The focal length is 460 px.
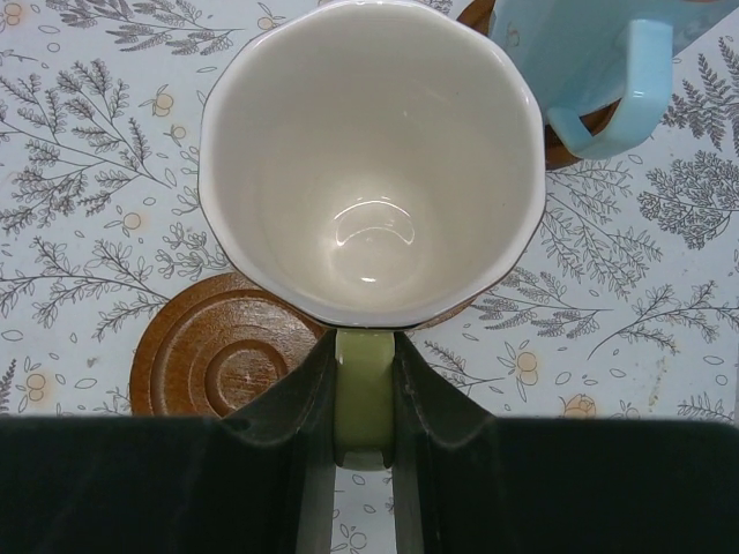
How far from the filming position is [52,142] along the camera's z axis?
0.243m

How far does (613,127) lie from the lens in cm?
15.6

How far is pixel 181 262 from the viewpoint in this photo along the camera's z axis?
23.8cm

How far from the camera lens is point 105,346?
23.0cm

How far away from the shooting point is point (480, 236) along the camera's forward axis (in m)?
0.125

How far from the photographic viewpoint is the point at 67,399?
22.6 centimetres

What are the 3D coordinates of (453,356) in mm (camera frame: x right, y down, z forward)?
(44, 39, 240)

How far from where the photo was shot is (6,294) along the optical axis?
0.231m

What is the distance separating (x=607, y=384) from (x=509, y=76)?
19.3 centimetres

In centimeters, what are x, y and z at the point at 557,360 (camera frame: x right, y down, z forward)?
(10.0, 4.2, 24.2)

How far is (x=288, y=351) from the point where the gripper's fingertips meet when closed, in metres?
0.088

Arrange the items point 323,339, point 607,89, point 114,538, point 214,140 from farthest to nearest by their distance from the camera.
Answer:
point 607,89 > point 323,339 > point 214,140 > point 114,538

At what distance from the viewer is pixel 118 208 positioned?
240mm

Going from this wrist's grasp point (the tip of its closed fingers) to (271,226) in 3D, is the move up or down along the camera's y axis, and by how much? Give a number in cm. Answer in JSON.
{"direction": "up", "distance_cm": 3.5}

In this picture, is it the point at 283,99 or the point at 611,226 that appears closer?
the point at 283,99

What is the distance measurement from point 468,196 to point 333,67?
0.172 ft

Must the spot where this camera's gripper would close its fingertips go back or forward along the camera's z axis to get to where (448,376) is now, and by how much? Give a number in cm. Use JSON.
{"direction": "forward", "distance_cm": 8.9}

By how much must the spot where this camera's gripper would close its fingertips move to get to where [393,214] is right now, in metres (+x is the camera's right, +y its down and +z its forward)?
(0.009, -0.043, 0.008)

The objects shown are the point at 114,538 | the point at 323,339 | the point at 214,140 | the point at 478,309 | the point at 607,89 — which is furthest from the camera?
the point at 478,309

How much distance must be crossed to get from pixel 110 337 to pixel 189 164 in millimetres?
100

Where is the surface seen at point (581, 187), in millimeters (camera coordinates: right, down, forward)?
(120, -54, 256)

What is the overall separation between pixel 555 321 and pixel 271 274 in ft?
0.616

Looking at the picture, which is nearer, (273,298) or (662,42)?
(662,42)

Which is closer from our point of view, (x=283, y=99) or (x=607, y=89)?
(x=283, y=99)

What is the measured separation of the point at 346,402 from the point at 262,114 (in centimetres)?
7.6

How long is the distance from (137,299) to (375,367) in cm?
17.3

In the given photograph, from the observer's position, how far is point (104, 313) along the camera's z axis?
232mm
